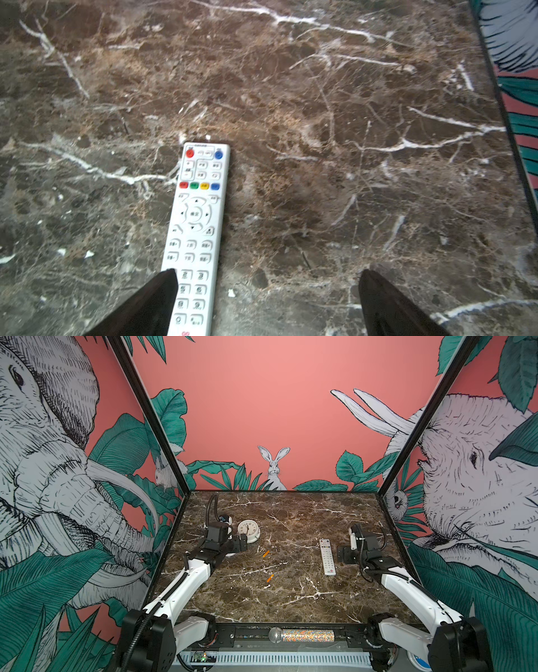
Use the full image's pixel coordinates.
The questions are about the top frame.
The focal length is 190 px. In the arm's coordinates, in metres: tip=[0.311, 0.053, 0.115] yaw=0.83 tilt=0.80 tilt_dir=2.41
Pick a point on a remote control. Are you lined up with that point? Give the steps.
Remote control: pixel (194, 232)
Going straight down, the gripper lands at: (265, 262)
Gap right in the image ≈ -0.067 m
Gap up in the image ≈ 0.026 m
Image right, in the arm's axes = (cos(yaw), sin(yaw)) = (cos(0.83), sin(0.83)) = (0.675, 0.738)
Image up, in the arm's axes = (-sin(yaw), cos(yaw)) = (-0.738, 0.675)
Move = gap right × image right + gap up × image up = -0.067 × (0.675, 0.738) + 0.026 × (-0.738, 0.675) = (-0.064, -0.032) m
New position = tip + move = (0.311, 0.053) + (-0.064, -0.032) = (0.247, 0.021) m
Distance to move = √((-0.064)² + (-0.032)²) = 0.072 m
Lined up (within 0.02 m)? 0.072 ≥ 0.02, so no
